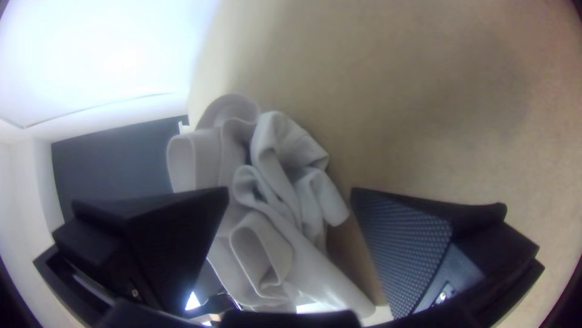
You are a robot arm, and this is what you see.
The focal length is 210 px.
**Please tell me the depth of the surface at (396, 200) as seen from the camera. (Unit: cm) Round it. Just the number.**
7

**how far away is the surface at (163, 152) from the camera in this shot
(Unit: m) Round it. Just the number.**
1.46

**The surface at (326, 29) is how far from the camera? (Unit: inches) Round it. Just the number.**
5

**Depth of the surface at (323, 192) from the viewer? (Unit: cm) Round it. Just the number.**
15

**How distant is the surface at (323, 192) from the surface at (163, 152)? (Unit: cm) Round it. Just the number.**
168

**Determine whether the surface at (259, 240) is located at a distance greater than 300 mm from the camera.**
no

